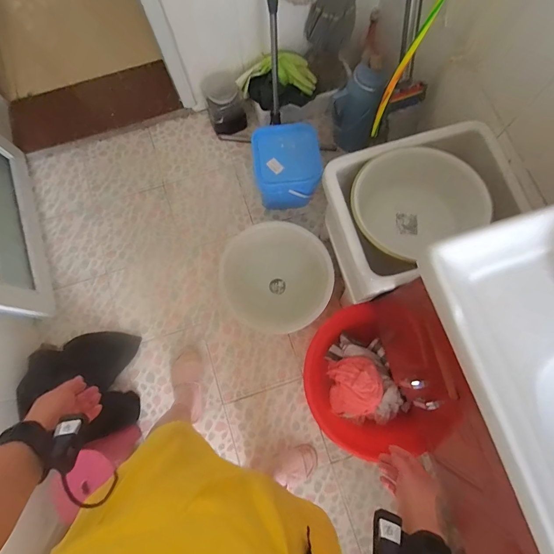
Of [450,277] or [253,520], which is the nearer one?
[253,520]

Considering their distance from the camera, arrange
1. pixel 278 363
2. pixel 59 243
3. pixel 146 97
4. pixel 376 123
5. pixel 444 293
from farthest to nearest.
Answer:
pixel 146 97 > pixel 59 243 > pixel 278 363 > pixel 376 123 > pixel 444 293

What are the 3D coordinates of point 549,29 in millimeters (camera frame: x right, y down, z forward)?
(608, -553, 764)

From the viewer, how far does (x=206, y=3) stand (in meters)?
1.128

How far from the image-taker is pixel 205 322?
1.326 meters

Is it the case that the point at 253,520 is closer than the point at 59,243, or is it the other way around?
the point at 253,520

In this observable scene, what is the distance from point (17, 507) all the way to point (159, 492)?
158mm

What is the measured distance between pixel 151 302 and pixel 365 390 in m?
0.862

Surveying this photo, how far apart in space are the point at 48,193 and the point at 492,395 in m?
1.688

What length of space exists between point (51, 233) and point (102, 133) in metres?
0.501

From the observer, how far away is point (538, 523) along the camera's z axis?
45.9cm

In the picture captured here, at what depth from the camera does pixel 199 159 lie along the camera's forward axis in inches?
58.45

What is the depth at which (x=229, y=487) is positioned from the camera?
550mm

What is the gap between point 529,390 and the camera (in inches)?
20.81

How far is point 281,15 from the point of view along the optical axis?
1.289 meters

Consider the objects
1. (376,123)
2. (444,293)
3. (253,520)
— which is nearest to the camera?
(253,520)

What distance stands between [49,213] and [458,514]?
182.8 cm

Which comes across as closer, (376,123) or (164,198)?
(376,123)

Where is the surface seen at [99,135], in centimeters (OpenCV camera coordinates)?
(-78.9, -63.1, 152.3)

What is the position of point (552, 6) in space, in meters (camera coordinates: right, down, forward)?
(0.599, -0.588, 0.743)

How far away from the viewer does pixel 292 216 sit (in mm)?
1420

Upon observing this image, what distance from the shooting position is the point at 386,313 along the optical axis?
121.9cm

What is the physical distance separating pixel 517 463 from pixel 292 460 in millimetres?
869
